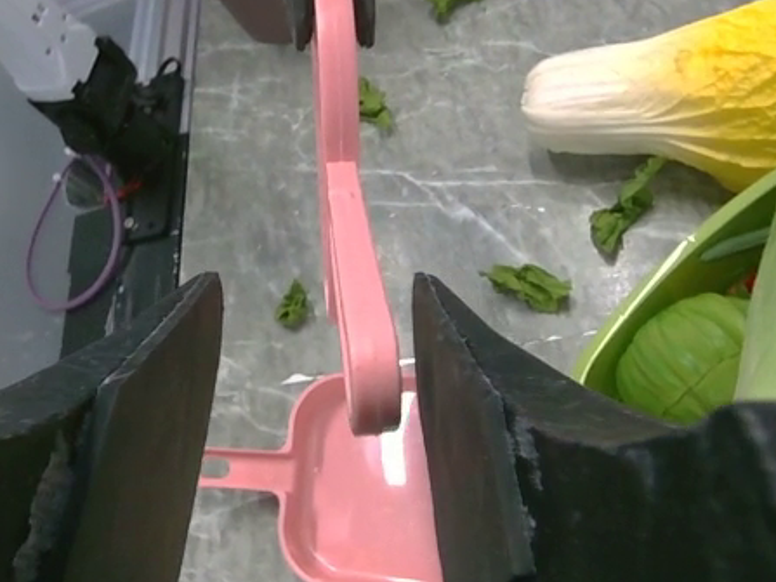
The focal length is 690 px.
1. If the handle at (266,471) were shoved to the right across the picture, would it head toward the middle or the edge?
the middle
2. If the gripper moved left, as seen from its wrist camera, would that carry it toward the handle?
yes
